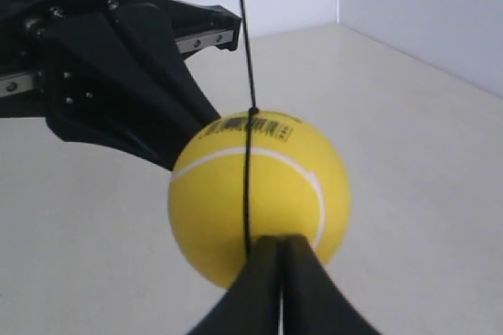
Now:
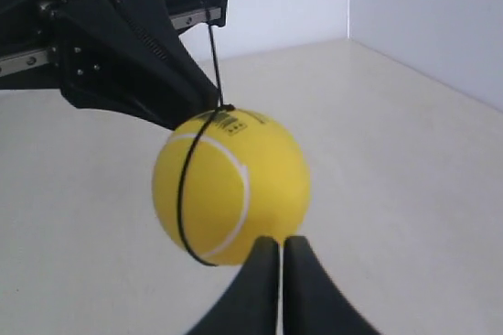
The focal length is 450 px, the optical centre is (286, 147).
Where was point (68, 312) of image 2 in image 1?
[55, 314]
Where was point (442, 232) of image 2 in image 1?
[442, 222]
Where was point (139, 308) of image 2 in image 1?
[131, 309]
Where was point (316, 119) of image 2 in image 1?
[308, 106]
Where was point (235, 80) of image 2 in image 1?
[223, 66]
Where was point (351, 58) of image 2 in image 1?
[341, 43]
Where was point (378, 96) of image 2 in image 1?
[370, 82]
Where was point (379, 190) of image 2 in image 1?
[375, 179]
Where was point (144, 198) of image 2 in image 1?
[132, 191]
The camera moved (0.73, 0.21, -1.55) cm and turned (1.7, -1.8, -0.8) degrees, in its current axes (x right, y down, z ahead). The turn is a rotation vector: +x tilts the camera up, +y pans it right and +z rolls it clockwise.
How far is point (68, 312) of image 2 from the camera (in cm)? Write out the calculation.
Same point in image 1: (55, 314)
Lens distortion: small
Corrected for the turn = (55, 314) rotated by (-1.7, 1.8, 0.8) degrees = (68, 323)
Disparity in y = 323 - 312 = 11 px
Pixels from centre = 323 - 147 = 176 px
Depth = (focal length · move down - pixels from centre · move ahead) / disparity = (450 · 0.21 - 176 · (-1.55)) / 11 = (94.5 - (-272.8)) / 11 = 367.3 / 11 = 33.4 cm
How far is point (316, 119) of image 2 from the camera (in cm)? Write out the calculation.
Same point in image 1: (308, 106)
Lens distortion: small
Corrected for the turn = (308, 106) rotated by (-1.7, 1.8, 0.8) degrees = (323, 120)
Disparity in x = 323 - 316 = 7 px, too small to triangulate
Depth ≈ 61.6 cm
